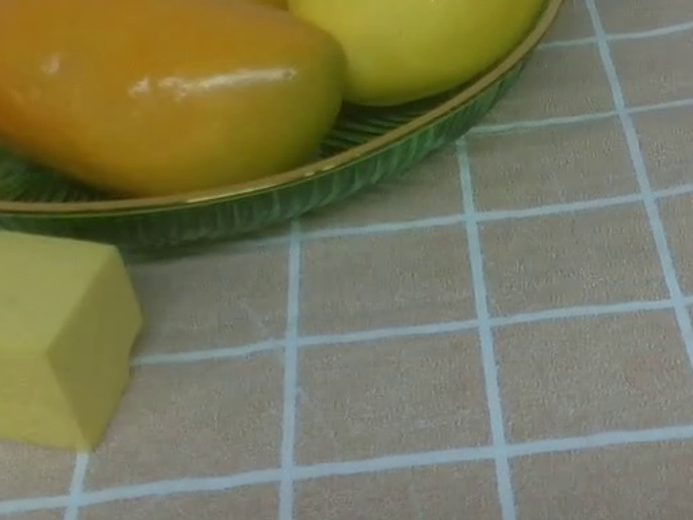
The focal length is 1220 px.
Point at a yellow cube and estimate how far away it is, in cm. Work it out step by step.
Pixel: (27, 327)
Edges: (8, 439), (41, 238)
Apparent size = √((41 − 8)² + (439 − 238)²) = 204 px
Actual size ≈ 4.8 cm
Depth = focal length × actual size / apparent size = 1220 × 4.8 / 204 = 28.7 cm
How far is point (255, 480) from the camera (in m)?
0.28
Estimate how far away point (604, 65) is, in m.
0.38
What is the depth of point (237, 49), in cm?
30.4
